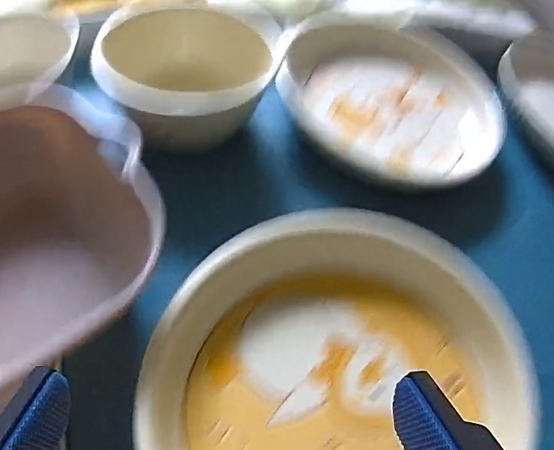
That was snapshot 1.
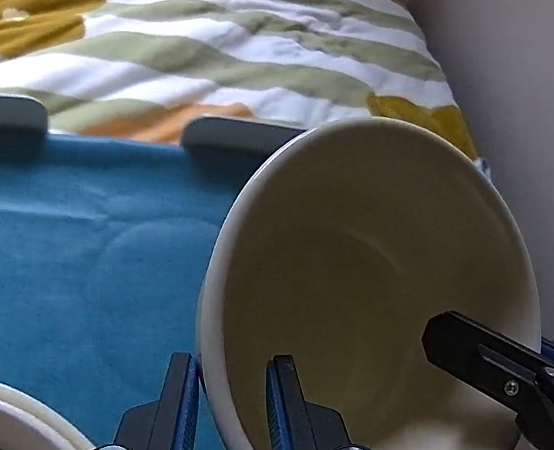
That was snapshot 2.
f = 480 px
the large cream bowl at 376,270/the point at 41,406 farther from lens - The point at 41,406
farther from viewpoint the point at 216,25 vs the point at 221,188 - The point at 216,25
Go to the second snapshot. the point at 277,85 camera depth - 69.7 centimeters
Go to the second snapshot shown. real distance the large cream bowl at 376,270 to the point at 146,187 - 20.9 centimeters
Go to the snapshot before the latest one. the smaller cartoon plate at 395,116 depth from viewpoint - 35.4 centimeters
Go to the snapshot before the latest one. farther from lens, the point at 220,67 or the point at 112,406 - The point at 220,67
